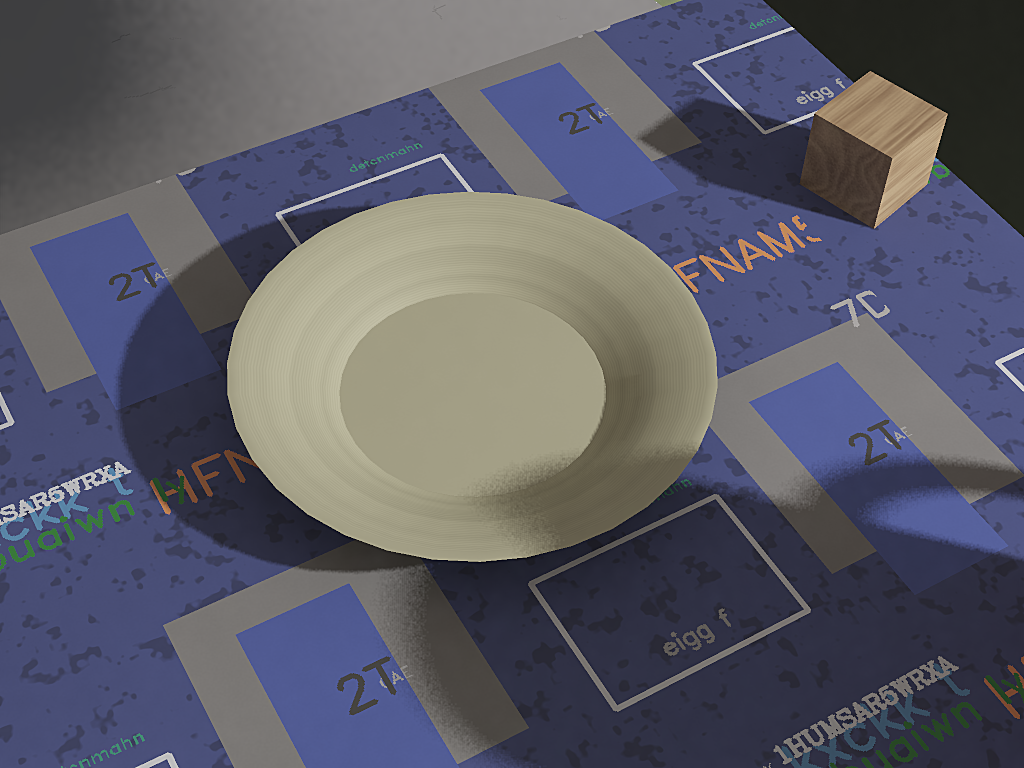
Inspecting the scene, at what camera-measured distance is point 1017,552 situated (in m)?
0.442

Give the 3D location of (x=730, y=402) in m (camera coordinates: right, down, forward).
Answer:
(0.065, 0.006, 0.476)

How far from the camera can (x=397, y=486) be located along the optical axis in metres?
0.445

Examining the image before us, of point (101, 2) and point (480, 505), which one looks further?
point (101, 2)

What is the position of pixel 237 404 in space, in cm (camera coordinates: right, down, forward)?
(-7.7, 0.6, 44.8)

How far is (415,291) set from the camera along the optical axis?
49.5 cm

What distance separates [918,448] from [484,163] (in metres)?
0.177

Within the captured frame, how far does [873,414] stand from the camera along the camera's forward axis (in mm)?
474

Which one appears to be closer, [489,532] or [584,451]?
[489,532]

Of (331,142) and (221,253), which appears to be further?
(331,142)

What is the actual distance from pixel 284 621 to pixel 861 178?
0.236 meters

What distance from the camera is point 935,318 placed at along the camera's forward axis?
0.500 meters

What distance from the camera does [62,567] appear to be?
0.433 meters

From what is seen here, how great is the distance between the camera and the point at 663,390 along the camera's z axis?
1.515ft

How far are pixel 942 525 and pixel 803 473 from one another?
41 mm

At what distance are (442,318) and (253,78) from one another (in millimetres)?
140

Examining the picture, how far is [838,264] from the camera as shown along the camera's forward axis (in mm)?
514
